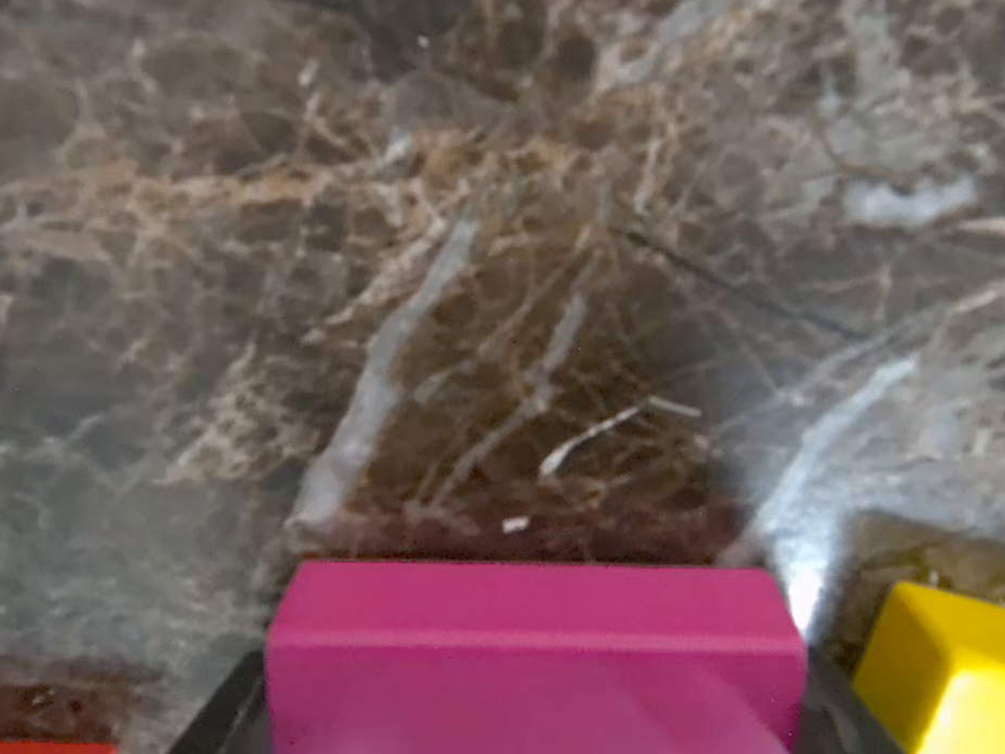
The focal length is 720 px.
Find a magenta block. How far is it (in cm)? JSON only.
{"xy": [505, 713], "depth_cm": 8.1}
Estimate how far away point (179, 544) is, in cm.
9.3
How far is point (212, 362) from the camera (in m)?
0.09
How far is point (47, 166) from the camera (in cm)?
8.2
